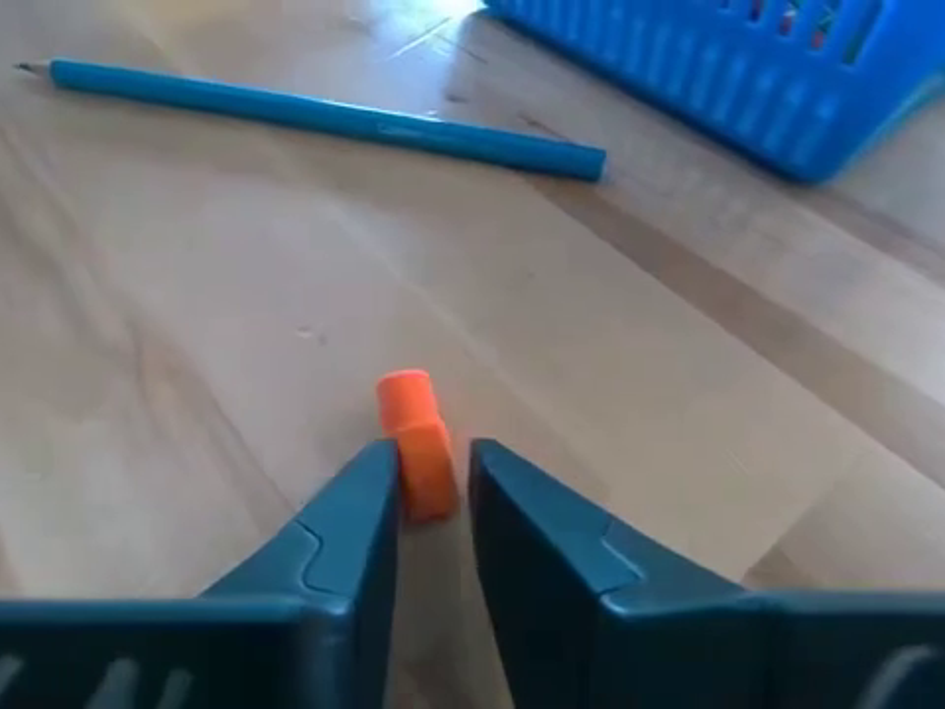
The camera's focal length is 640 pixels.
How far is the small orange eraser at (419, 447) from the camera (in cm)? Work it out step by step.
Actual size ≈ 2.7 cm
Edge pixels: (398, 370), (440, 520)
Size in the image = √((440 − 398)² + (520 − 370)²) = 156 px
Distance from the camera = focal length × actual size / size in the image = 640 × 2.7 / 156 = 11.1 cm
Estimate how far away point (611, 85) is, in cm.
17.5
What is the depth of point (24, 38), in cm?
20.6
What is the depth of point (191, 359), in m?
0.128
